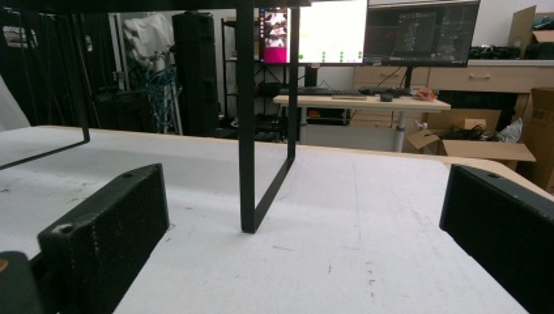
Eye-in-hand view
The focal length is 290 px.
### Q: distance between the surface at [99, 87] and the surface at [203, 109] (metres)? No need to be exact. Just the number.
0.8

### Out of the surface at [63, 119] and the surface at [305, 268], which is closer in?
surface at [305, 268]

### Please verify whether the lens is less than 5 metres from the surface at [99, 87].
Yes

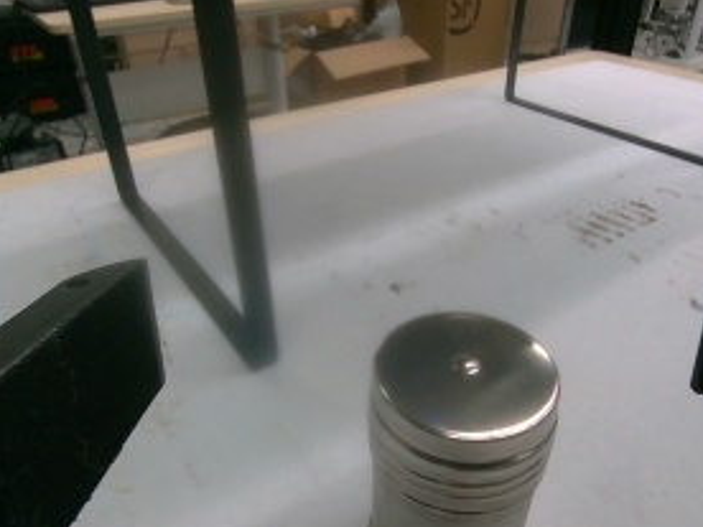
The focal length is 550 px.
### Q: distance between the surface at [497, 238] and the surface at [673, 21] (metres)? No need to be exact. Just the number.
3.2

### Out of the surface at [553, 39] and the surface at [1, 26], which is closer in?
surface at [1, 26]

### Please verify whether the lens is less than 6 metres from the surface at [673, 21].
Yes

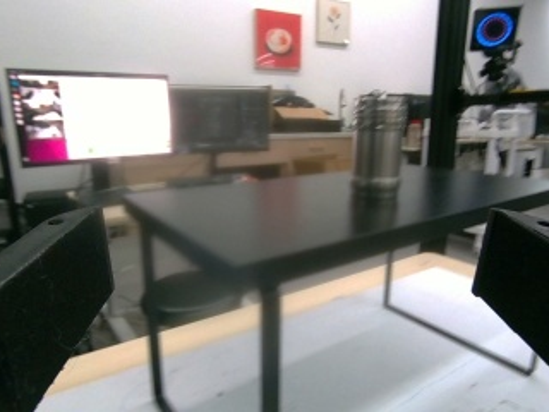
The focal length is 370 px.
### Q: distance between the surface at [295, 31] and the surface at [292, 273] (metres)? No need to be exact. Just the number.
3.5

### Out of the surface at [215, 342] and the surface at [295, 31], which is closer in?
surface at [215, 342]

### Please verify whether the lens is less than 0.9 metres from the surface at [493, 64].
No

